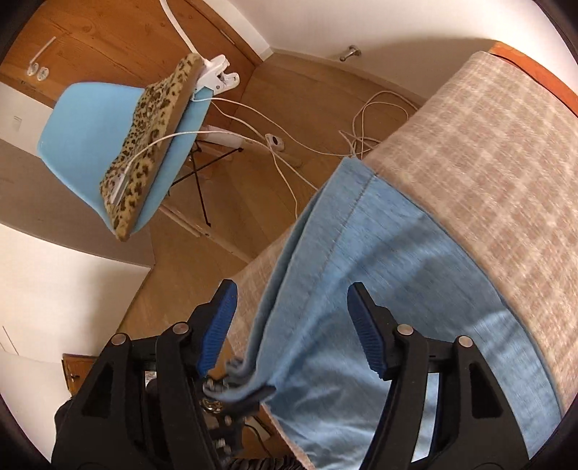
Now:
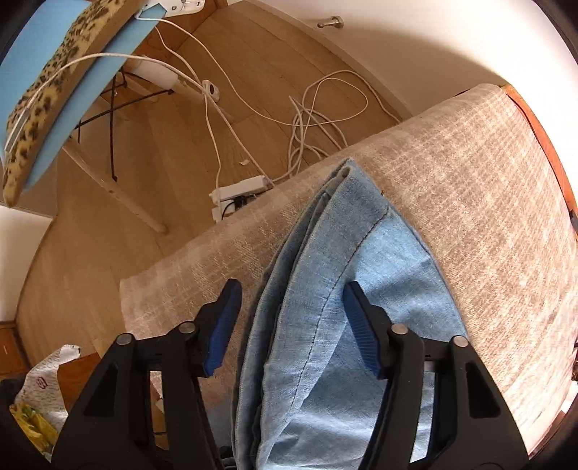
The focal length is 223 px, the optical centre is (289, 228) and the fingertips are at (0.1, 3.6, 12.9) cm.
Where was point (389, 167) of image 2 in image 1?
[389, 161]
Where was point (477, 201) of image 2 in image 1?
[472, 161]
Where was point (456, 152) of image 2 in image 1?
[444, 129]
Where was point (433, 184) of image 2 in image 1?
[426, 161]
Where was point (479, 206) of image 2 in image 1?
[475, 164]
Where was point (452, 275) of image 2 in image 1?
[459, 228]
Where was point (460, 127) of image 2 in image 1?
[446, 106]
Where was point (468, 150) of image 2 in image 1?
[456, 123]
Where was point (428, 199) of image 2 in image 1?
[424, 174]
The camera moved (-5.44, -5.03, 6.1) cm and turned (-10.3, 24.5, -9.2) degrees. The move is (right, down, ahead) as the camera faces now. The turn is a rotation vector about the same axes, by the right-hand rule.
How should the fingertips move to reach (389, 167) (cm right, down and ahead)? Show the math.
In image 1: (389, 161)
Lens distortion: large, but it has little effect on this depth
With the camera's turn undone = (389, 161) rotated by (10.3, -24.5, 9.2) degrees = (303, 133)
Disparity in x = 303 − 389 = -86 px
Pixels from centre = 303 − 289 = 14 px
Depth = (focal length × move right − pixels from centre × move ahead) / disparity = (223 × (-5.44) − 14 × 6.1) / (-86) = (-1213.12 − 85.4) / (-86) = -1298.52 / (-86) = 15.1 cm
Right of the camera ≈ 7.5 cm
Down from the camera ≈ -4.5 cm
From the fingertips = (right, down, depth) − fingertips = (7.5, -4.5, 15.1) − (0.1, 3.6, 12.9) = (7.4, -8.1, 2.2) cm
Between the fingers? no
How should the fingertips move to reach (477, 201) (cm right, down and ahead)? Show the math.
In image 1: (472, 161)
Lens distortion: large, but it has little effect on this depth
With the camera's turn undone = (472, 161) rotated by (10.3, -24.5, 9.2) degrees = (363, 153)
Disparity in x = 363 − 477 = -114 px
Pixels from centre = 363 − 289 = 74 px
Depth = (focal length × move right − pixels from centre × move ahead) / disparity = (223 × (-5.44) − 74 × 6.1) / (-114) = (-1213.12 − 451.4) / (-114) = -1664.52 / (-114) = 14.6 cm
Right of the camera ≈ 16.8 cm
Down from the camera ≈ -2.4 cm
From the fingertips = (right, down, depth) − fingertips = (16.8, -2.4, 14.6) − (0.1, 3.6, 12.9) = (16.7, -6.0, 1.7) cm
Between the fingers? no
